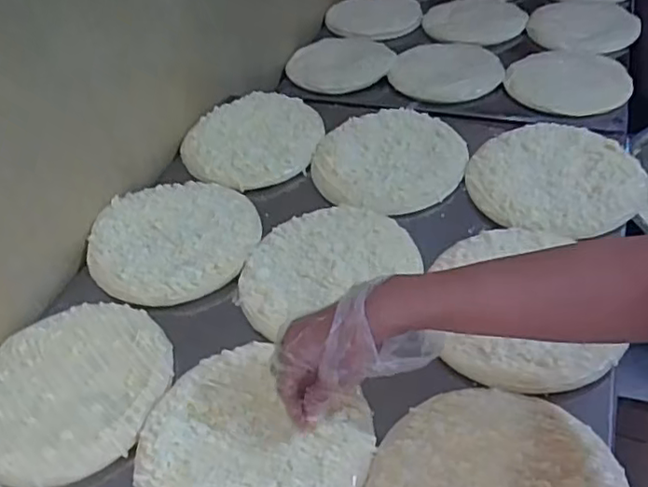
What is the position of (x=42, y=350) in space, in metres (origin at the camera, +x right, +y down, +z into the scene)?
(-0.294, 0.111, 0.654)

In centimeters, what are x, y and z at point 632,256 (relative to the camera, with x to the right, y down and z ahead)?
(19.9, 0.8, 39.6)

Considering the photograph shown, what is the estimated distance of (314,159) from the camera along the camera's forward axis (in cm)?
84.6

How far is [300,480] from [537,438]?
199 millimetres

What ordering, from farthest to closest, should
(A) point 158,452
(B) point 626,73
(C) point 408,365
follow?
(B) point 626,73 > (A) point 158,452 > (C) point 408,365

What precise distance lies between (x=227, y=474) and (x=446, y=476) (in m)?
0.184

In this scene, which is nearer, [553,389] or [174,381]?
[553,389]

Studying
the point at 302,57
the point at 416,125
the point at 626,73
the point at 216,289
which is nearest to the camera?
the point at 216,289

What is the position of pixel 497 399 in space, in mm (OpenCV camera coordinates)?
(152, 137, 543)

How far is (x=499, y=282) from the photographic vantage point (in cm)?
42.2

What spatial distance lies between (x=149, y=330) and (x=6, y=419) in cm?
15.2

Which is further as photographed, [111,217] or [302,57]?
[302,57]

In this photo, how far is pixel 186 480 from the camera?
0.535 meters

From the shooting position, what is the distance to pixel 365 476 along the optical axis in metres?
0.529

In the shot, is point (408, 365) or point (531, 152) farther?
point (531, 152)

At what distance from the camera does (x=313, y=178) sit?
84.3cm

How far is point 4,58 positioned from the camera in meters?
0.627

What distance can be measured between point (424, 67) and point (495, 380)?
26.36 inches

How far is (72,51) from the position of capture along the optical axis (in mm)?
716

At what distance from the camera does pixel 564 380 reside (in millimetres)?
557

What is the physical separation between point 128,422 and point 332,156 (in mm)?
423

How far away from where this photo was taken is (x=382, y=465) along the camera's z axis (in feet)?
1.718

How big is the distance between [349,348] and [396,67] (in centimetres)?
75.9
